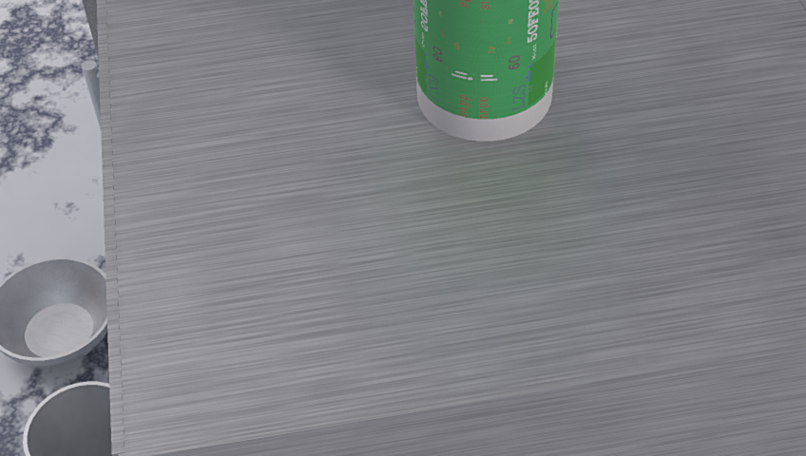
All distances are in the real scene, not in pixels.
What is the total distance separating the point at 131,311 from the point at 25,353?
24.72 inches

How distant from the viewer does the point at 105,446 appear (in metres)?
1.078

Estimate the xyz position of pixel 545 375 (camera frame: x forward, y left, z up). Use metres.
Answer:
(0.552, -0.059, -0.061)

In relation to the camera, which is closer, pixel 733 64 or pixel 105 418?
pixel 733 64

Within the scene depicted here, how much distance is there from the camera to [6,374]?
1164 millimetres

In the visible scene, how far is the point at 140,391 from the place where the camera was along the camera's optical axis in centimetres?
55.4

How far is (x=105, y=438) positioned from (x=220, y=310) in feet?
1.750

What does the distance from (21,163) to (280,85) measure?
0.732 m

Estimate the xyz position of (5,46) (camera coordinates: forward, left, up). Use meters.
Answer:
(1.445, 0.432, 0.198)

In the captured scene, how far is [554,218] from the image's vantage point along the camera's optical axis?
0.607 metres

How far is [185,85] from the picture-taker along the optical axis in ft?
2.206

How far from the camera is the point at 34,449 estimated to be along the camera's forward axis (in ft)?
3.307

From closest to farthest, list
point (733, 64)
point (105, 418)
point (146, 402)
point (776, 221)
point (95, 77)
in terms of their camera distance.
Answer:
point (146, 402) < point (776, 221) < point (733, 64) < point (95, 77) < point (105, 418)

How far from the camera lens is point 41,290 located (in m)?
1.205

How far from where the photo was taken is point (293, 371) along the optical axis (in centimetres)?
55.8

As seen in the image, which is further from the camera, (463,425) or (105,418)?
(105,418)

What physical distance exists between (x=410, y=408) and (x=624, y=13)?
0.872ft
